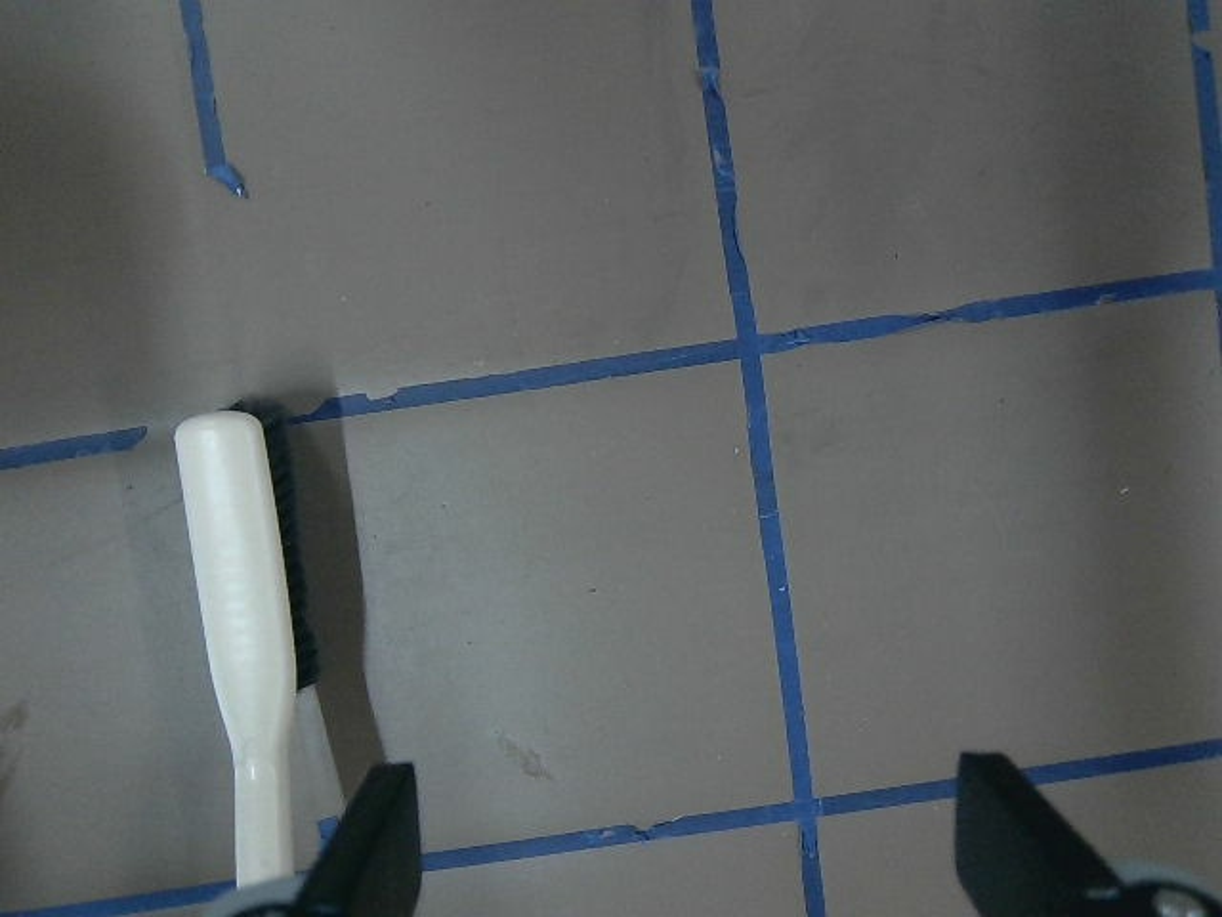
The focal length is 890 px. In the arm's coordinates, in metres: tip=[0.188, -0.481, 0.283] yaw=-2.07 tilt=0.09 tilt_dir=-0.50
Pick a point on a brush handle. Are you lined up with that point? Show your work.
Brush handle: pixel (222, 453)
Spot straight below the gripper: (641, 563)
Gap right in the picture: about -0.185 m
Gap up in the picture: about 0.061 m
Picture right, in the arm's axes = (cos(yaw), sin(yaw)) = (cos(-2.07), sin(-2.07)) = (-0.479, -0.878)
Picture up, in the arm's axes = (-sin(yaw), cos(yaw)) = (0.878, -0.479)
Move = gap right * picture right + gap up * picture up = -0.185 * (-0.479, -0.878) + 0.061 * (0.878, -0.479) = (0.142, 0.133) m
New position = tip + move = (0.188, -0.481) + (0.142, 0.133) = (0.330, -0.348) m
Distance to move = sqrt(0.142^2 + 0.133^2) = 0.195 m
Lined up (within 0.02 m)? 0.195 >= 0.02, so no
